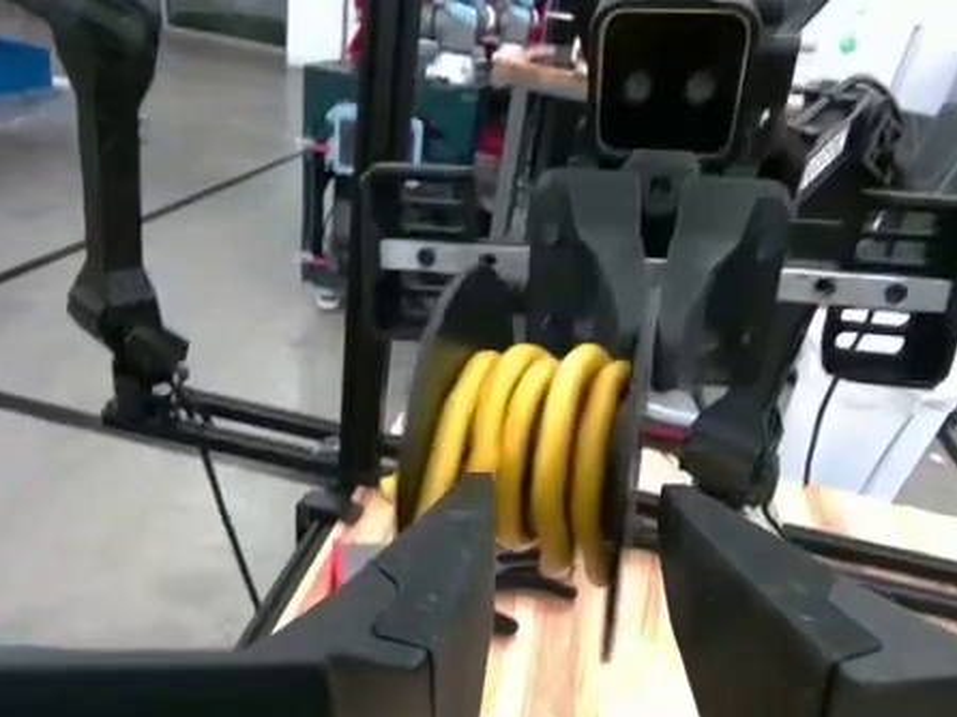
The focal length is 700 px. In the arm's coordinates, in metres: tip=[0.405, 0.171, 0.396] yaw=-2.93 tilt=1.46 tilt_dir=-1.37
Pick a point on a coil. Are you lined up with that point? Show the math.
Coil: pixel (524, 439)
Where the gripper would land, going straight down: (583, 508)
Error right in the image ≈ -0.010 m
Error up in the image ≈ 0.006 m
Image right, in the arm's axes = (cos(yaw), sin(yaw)) = (cos(-2.93), sin(-2.93)) = (-0.978, -0.210)
Image up, in the arm's axes = (-sin(yaw), cos(yaw)) = (0.210, -0.978)
Move = error right * image right + error up * image up = -0.010 * (-0.978, -0.210) + 0.006 * (0.210, -0.978) = (0.011, -0.004) m
Goal = tip + move = (0.405, 0.171) + (0.011, -0.004) = (0.416, 0.167) m
Distance to move = sqrt(0.011^2 + (-0.004)^2) = 0.012 m
Lined up (within 0.02 m)? 0.012 < 0.02, so yes
